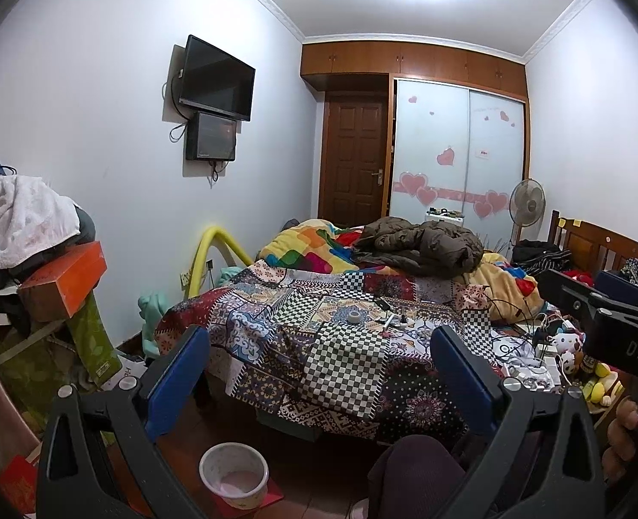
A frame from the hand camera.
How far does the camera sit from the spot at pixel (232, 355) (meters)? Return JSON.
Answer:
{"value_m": 0.61}
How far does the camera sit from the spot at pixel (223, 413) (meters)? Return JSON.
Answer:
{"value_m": 0.88}
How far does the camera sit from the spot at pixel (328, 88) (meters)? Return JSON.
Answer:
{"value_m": 2.86}
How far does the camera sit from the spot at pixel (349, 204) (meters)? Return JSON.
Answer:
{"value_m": 3.35}
